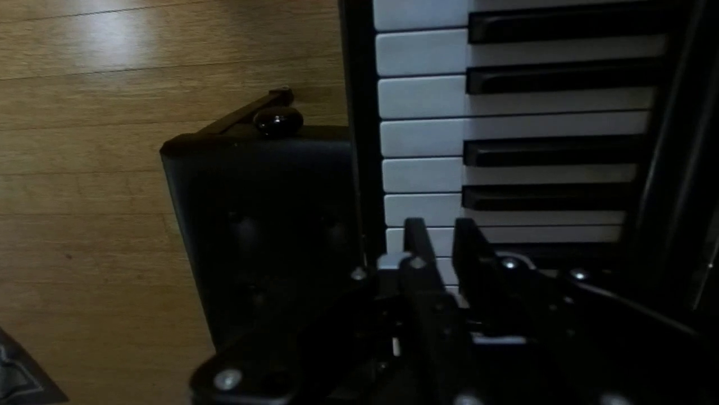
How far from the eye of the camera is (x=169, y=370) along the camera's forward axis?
1.556 metres

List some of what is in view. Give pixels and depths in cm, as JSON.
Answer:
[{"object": "dark seat", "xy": [264, 225], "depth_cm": 62.0}]

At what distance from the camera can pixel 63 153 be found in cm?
119.6

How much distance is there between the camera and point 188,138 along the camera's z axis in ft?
2.000

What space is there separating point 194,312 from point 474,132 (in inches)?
54.51

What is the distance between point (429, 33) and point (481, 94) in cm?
4.2

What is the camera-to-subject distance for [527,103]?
0.743 ft

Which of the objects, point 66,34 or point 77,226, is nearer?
point 66,34

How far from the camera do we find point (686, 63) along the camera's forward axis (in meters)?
0.197

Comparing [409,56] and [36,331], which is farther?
[36,331]

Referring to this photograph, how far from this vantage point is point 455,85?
0.226 m

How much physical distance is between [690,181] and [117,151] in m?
1.298

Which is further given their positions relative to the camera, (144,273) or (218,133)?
(144,273)

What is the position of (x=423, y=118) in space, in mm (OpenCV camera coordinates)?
(35, -49, 237)

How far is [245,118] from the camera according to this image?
0.747 m

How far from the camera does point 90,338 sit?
1543 mm

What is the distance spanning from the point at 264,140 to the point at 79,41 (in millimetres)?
816

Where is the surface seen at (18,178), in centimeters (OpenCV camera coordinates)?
(-104.6, -8.0, 125.5)
